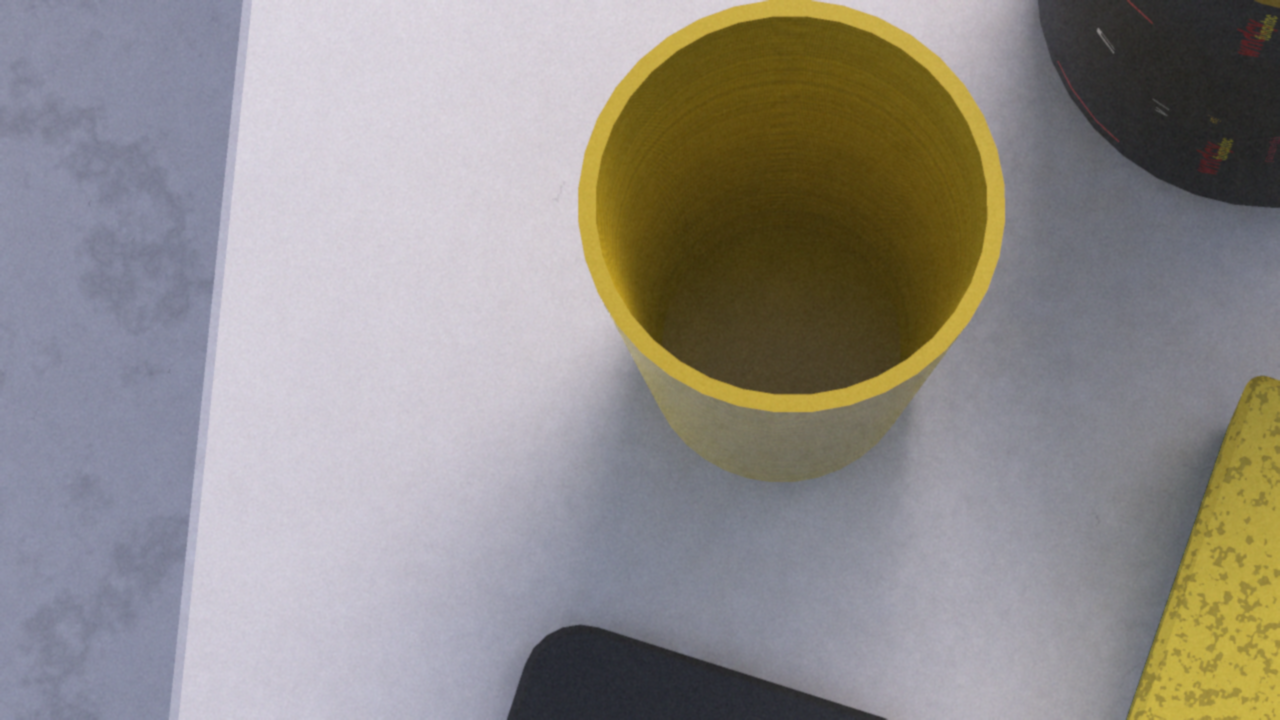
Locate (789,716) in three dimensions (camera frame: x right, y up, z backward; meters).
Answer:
(0.027, -0.065, -1.004)

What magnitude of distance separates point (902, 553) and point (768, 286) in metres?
0.06

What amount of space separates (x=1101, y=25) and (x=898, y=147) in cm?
4.4

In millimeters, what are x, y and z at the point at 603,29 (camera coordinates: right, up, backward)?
(-7, 63, -1043)

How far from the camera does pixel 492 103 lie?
1040 mm

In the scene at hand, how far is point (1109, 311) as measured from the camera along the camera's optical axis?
1029mm

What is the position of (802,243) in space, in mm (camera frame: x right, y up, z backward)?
(31, 22, -1029)

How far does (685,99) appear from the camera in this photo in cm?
95.2

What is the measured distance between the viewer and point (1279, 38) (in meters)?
0.93

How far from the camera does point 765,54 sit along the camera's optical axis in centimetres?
94.7

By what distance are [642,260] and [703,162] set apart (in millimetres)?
21

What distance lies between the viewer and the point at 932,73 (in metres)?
0.93

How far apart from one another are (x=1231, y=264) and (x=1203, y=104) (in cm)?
6.4

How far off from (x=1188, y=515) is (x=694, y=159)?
120 millimetres

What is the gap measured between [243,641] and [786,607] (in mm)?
101

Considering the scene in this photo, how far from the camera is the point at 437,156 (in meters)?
1.04

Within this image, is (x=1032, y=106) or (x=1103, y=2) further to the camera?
(x=1032, y=106)

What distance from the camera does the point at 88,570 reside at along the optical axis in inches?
70.51

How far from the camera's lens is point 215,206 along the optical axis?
1819 millimetres
